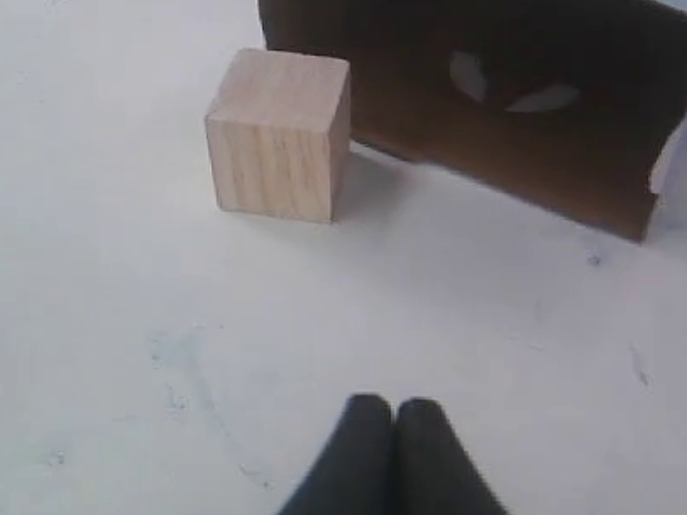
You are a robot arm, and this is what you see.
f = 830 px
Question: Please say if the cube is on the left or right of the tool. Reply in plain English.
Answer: I'd say left.

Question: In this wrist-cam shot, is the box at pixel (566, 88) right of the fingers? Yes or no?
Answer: Yes

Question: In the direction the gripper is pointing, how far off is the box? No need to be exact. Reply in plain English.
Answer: 40 cm or so.

